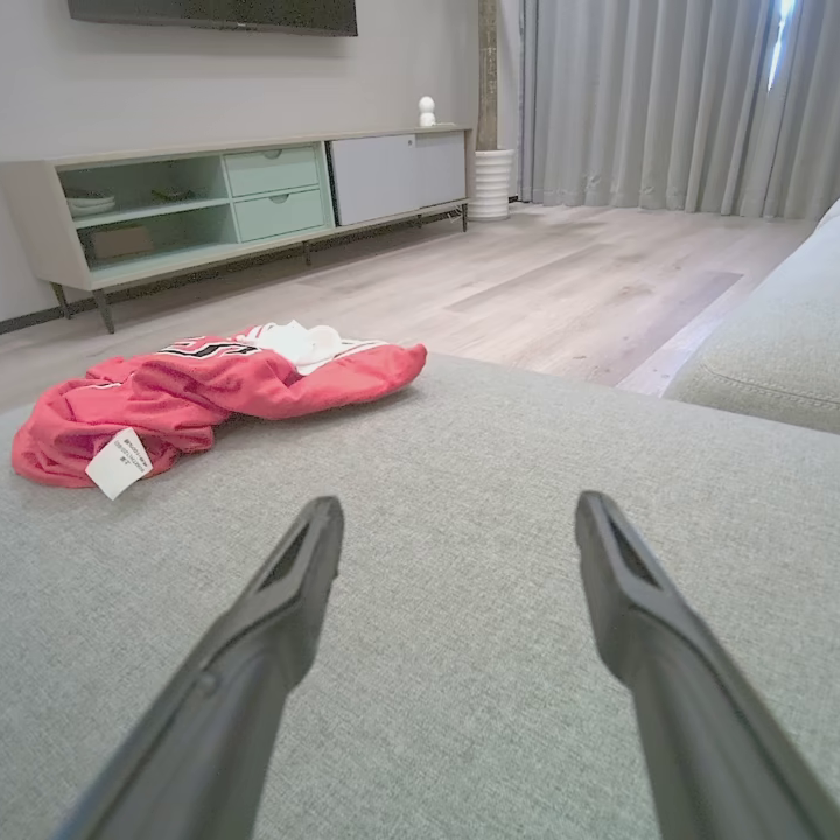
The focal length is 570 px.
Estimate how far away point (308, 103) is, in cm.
248.3
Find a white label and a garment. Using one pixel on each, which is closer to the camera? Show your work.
White label: at (120, 464), depth ≈ 30.9 cm
Garment: at (281, 371), depth ≈ 38.5 cm
Comparison: 30.9 < 38.5
Answer: white label
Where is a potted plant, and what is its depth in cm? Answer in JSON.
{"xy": [494, 159], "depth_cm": 312.3}
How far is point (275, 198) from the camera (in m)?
2.12
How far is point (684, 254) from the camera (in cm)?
244.7
